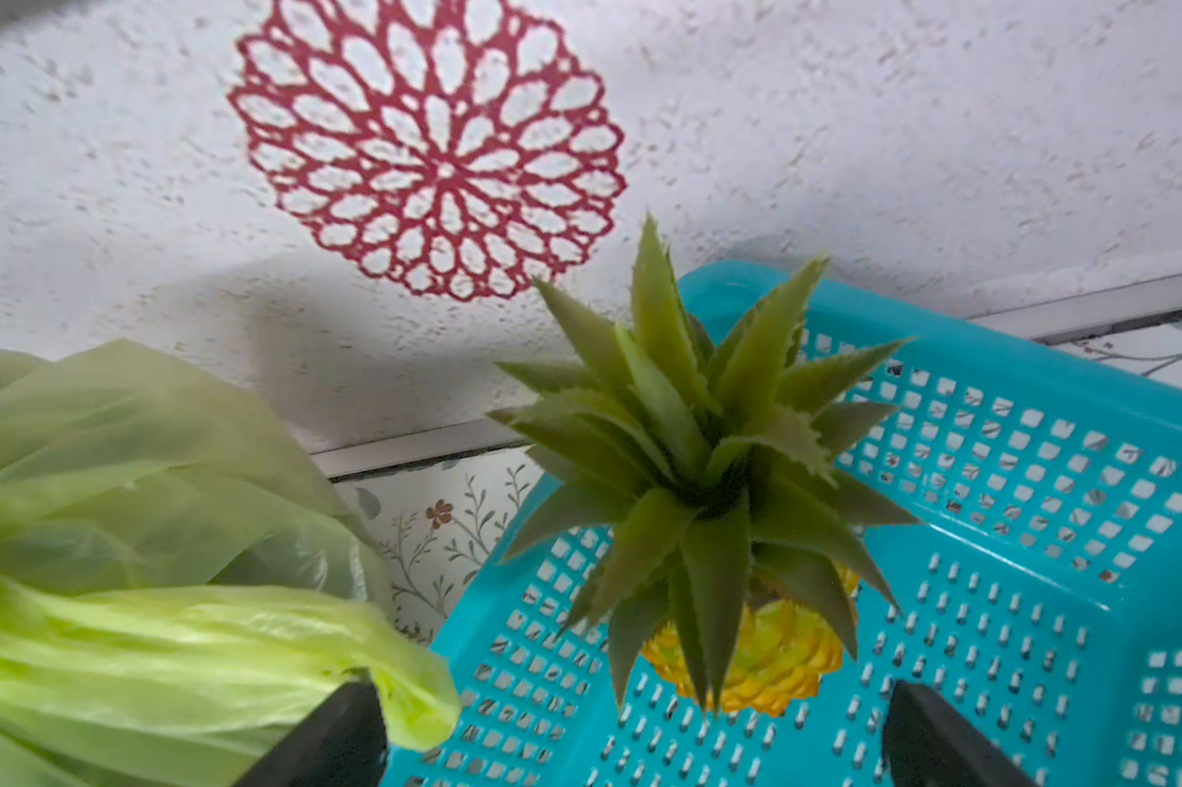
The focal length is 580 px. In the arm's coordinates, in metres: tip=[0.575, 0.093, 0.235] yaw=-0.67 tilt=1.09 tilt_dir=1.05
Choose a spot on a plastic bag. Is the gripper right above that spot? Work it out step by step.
Plastic bag: at (41, 715)
Going straight down, the gripper lands at: (761, 785)
Gap right in the image ≈ -0.171 m
Gap up in the image ≈ 0.007 m
Image right, in the arm's axes = (cos(yaw), sin(yaw)) = (cos(-0.67), sin(-0.67)) = (0.784, -0.621)
Image up, in the arm's axes = (-sin(yaw), cos(yaw)) = (0.621, 0.784)
Move = gap right * image right + gap up * image up = -0.171 * (0.784, -0.621) + 0.007 * (0.621, 0.784) = (-0.130, 0.112) m
Target = tip + move = (0.575, 0.093) + (-0.130, 0.112) = (0.445, 0.205) m
Length of the move = sqrt((-0.130)^2 + 0.112^2) = 0.172 m
Lined up (within 0.02 m)? 0.172 >= 0.02, so no
